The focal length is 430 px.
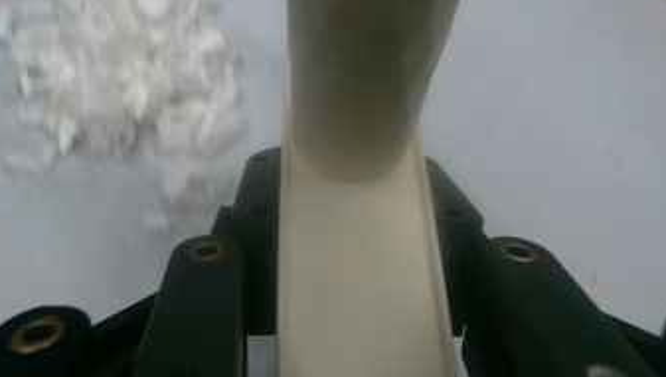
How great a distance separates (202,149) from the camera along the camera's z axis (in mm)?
209

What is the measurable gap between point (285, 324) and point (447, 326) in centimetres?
2.6

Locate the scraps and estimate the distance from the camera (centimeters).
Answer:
[123,91], 21.6 centimeters

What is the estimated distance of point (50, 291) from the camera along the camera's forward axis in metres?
0.165

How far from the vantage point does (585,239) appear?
0.720 ft

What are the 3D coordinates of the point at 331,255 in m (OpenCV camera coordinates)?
(0.000, 0.012, 0.078)

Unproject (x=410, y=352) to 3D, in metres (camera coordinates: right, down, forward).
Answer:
(0.012, 0.026, 0.070)

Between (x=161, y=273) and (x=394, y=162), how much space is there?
0.128m

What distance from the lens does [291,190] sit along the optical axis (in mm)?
84

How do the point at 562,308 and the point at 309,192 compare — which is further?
the point at 309,192

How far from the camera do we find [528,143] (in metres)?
0.245

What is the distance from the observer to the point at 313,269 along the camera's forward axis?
0.249 feet

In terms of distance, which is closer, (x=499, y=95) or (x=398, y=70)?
(x=398, y=70)

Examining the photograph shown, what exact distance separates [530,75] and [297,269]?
0.820 ft

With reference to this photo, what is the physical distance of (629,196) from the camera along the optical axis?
23.8cm

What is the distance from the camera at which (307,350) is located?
69 millimetres

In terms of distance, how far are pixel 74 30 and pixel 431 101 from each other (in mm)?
210
